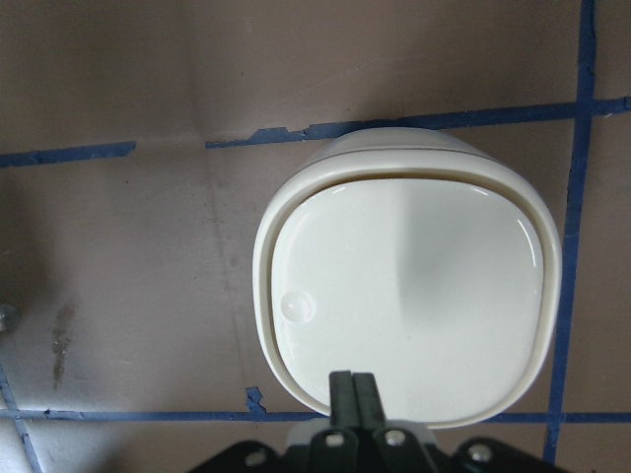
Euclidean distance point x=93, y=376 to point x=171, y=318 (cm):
10
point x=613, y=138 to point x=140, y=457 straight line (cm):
47
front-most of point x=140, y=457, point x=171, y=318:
point x=171, y=318
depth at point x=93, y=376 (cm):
41
